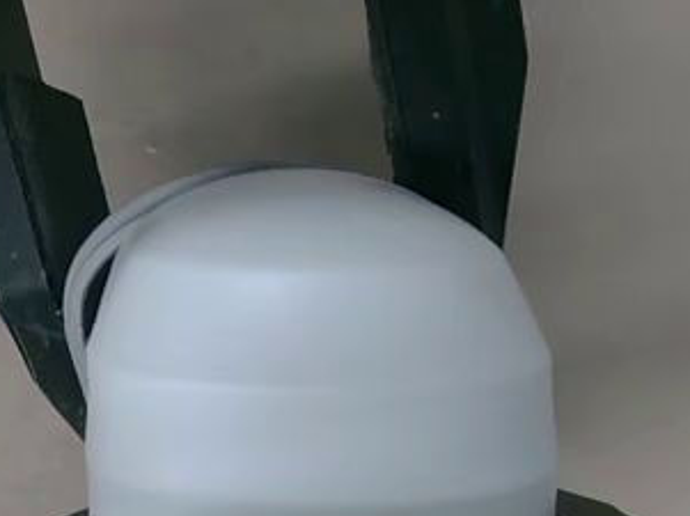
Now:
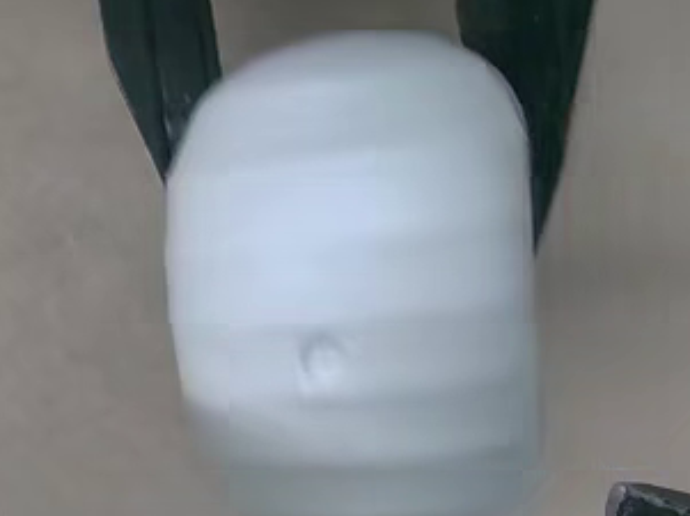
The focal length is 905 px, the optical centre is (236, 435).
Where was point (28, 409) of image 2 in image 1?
out of view
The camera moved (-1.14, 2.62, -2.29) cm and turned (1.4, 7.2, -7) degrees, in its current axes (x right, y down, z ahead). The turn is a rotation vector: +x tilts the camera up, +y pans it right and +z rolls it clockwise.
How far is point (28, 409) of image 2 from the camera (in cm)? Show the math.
Same point in image 1: out of view, so can't triangulate
Estimated depth ≈ 19.6 cm
